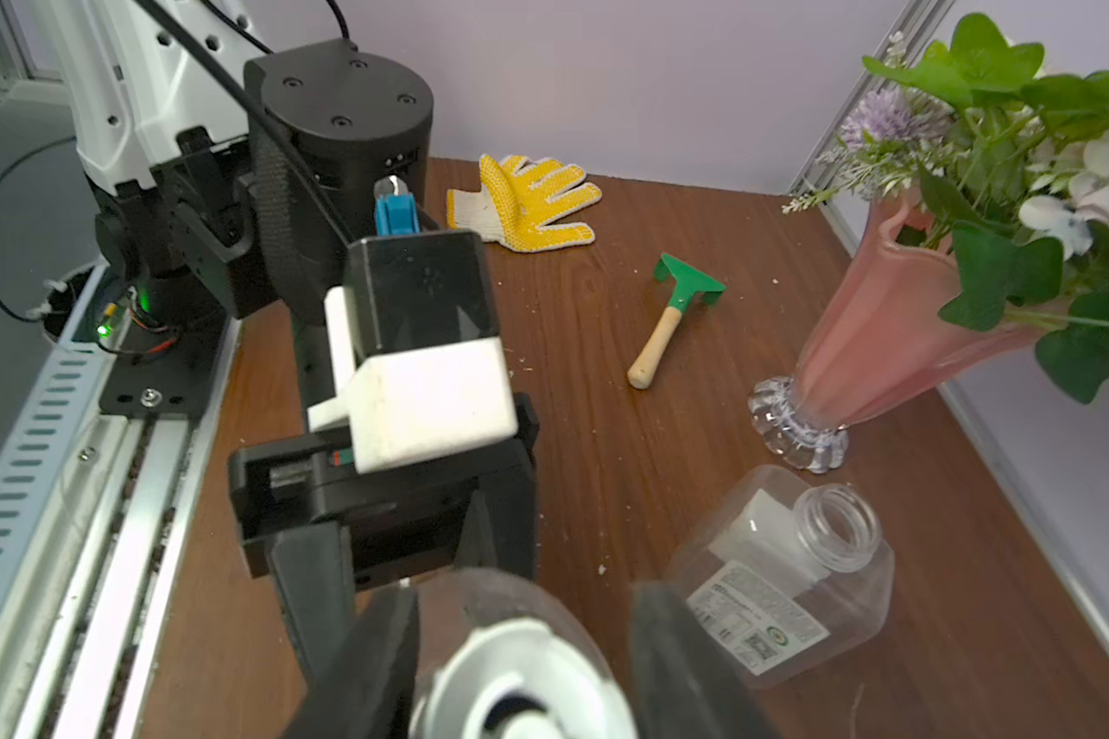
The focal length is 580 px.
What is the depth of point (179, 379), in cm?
45.7
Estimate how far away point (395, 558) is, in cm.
19.6
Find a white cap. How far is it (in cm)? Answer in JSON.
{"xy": [520, 719], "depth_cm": 7.0}
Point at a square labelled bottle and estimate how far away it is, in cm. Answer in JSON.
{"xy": [779, 571], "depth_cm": 32.0}
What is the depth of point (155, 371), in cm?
45.7
